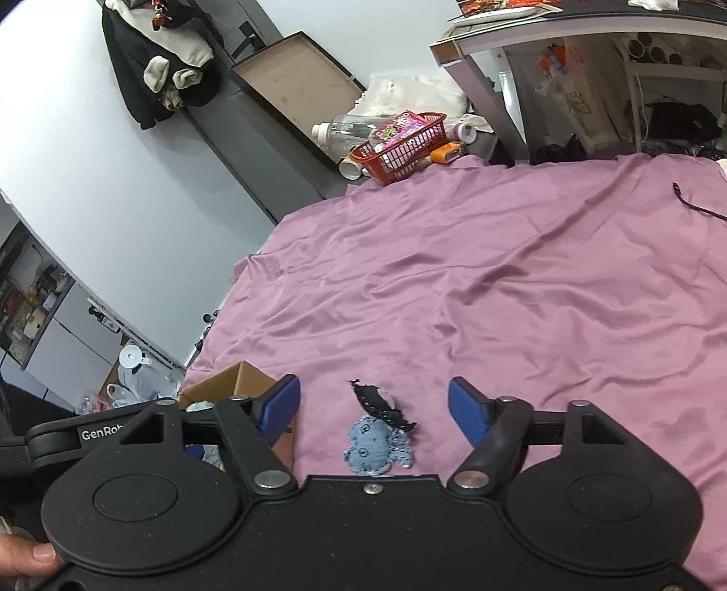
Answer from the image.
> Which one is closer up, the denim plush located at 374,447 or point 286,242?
The denim plush located at 374,447
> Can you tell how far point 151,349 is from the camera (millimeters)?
1359 mm
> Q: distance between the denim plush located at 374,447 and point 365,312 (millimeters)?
197 mm
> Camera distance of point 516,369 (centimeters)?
29.1 cm
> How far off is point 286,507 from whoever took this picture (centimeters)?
4.9 cm
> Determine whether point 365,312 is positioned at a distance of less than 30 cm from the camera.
No
